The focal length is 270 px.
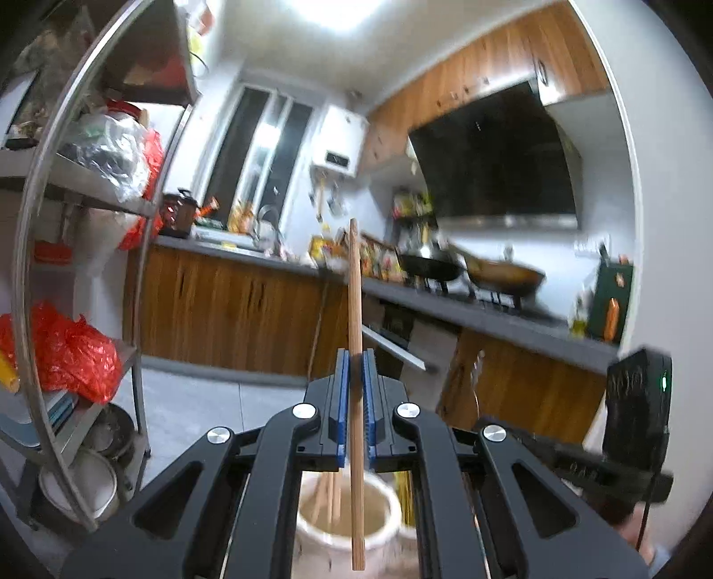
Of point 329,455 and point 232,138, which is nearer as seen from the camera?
point 329,455

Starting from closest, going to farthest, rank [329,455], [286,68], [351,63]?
1. [329,455]
2. [351,63]
3. [286,68]

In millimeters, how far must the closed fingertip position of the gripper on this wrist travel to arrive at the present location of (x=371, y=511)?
148

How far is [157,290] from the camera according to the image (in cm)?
122.6

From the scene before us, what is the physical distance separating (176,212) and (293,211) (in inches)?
36.86

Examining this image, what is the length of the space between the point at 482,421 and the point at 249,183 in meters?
2.236

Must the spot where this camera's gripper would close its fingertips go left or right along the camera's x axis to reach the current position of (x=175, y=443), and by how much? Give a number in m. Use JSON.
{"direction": "left", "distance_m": 0.725}

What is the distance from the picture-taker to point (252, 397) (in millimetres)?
1405

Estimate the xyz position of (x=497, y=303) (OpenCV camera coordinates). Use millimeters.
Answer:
(526, 42, 905)

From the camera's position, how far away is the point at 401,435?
0.232ft

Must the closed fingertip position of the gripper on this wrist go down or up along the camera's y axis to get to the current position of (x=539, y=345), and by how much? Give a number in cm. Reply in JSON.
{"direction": "down", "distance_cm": 6.8}

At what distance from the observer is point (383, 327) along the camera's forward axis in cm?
101.2

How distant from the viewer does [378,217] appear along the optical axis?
2.021 m

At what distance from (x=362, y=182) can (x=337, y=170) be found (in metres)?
0.225

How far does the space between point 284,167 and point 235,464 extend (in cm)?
233.6

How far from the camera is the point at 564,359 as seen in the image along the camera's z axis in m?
0.380

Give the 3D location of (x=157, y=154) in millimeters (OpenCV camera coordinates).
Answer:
(-940, -664, 946)

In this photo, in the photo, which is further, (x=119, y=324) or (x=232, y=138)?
(x=232, y=138)

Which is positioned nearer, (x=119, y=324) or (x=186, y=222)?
(x=119, y=324)

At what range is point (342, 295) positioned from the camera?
1.396 m

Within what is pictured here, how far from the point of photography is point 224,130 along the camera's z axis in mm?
1772

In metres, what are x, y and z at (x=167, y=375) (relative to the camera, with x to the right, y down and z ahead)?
(-1.080, 0.484, 1.275)

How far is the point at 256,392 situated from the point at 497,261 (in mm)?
1409

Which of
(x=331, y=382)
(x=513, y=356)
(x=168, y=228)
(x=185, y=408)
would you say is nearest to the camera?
(x=331, y=382)

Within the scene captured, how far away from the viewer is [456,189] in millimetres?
1297

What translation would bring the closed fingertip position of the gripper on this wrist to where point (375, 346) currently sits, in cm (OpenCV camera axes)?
(8.4, 17.2, 90.2)

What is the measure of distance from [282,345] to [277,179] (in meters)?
1.340
